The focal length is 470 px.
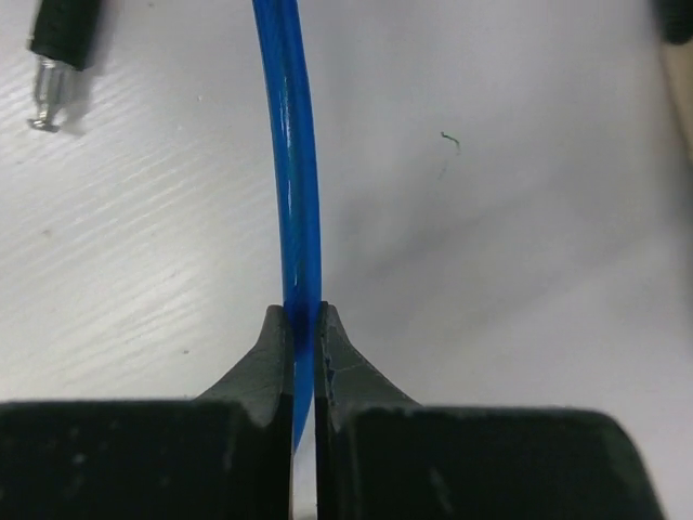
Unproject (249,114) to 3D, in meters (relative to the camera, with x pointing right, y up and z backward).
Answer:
(-0.036, 0.054, -0.171)

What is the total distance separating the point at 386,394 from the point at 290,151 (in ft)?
0.241

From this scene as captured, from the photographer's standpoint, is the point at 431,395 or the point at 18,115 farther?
the point at 431,395

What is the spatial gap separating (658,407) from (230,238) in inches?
8.69

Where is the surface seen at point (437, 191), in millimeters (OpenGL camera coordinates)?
(36, 28, -191)

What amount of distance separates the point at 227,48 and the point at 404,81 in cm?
6.6

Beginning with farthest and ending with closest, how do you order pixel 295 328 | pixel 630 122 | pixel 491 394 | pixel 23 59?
1. pixel 491 394
2. pixel 630 122
3. pixel 23 59
4. pixel 295 328

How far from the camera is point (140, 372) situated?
0.188 metres

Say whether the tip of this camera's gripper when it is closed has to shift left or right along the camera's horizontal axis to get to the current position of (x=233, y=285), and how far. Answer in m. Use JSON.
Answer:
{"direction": "left", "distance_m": 0.033}

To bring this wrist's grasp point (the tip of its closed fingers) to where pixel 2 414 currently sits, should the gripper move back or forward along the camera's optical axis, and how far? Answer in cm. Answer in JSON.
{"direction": "back", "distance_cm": 11.7}

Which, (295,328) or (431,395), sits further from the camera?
(431,395)

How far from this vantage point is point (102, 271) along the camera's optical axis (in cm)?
17.5

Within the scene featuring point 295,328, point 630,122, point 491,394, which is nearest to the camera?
point 295,328

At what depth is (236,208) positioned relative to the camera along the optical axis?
0.586 ft

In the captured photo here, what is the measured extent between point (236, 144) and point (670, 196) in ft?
0.604

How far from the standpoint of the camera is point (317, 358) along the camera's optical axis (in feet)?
0.322

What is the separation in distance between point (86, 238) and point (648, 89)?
0.752 feet

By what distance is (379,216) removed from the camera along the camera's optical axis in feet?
0.621

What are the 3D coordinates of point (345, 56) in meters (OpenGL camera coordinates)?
(-0.001, 0.075, -0.172)

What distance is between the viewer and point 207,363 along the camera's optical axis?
19.2 centimetres

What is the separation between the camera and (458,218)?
19.5 centimetres

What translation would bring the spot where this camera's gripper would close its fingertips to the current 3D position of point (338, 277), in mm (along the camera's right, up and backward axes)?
(9, 10, -44)

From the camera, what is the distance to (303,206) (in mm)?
131

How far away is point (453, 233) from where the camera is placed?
197mm

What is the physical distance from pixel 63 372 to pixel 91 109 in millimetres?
105

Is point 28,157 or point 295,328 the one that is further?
point 28,157

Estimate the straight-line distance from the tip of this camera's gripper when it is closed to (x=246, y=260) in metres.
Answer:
0.048
